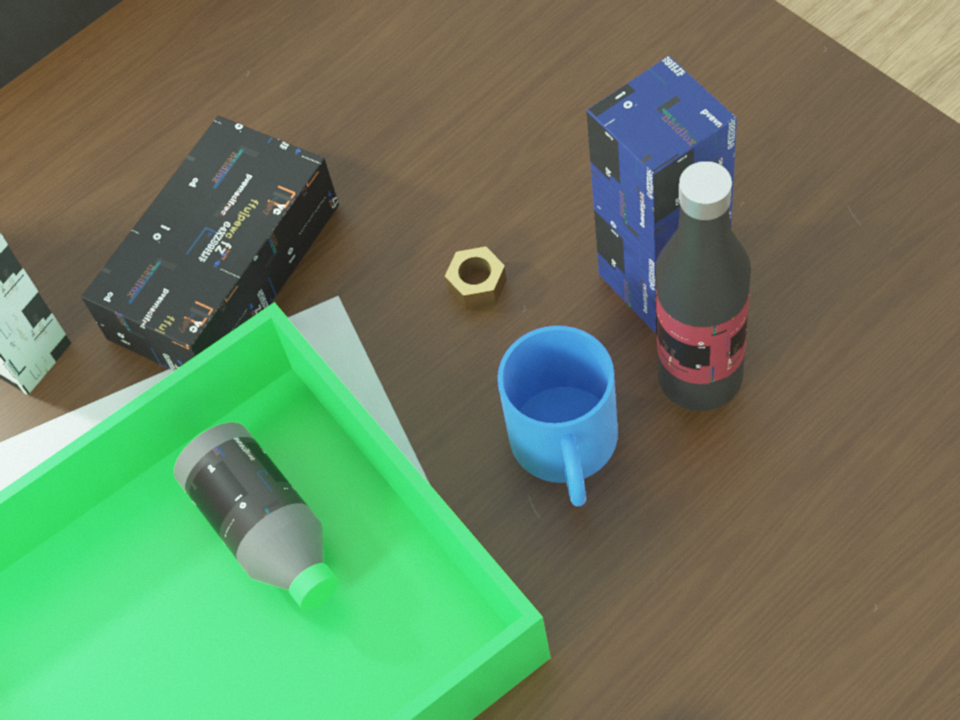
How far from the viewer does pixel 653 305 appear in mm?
1131

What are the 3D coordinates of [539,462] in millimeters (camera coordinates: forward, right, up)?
(1092, 40, -70)

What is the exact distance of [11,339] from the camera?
1.15 meters

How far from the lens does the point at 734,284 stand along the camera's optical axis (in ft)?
3.29

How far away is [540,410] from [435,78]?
32.0 centimetres

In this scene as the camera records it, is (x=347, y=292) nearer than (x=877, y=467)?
No

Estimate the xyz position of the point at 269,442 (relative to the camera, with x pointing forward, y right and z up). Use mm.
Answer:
(1147, -150, -59)

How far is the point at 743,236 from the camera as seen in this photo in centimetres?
119.5

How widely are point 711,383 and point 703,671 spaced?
0.637 ft

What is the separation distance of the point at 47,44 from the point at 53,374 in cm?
41.0

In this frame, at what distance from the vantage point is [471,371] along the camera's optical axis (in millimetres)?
1163

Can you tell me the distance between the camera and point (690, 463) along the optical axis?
43.64 inches

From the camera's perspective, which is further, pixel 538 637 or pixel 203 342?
pixel 203 342

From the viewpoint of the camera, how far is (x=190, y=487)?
1.09 m

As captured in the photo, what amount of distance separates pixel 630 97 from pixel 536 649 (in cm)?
35.6

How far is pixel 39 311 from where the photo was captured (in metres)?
1.16

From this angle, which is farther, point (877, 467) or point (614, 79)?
point (614, 79)

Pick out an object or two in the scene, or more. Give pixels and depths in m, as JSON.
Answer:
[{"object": "nut", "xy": [471, 265], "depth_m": 1.197}, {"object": "bottle", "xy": [256, 512], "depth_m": 1.055}]
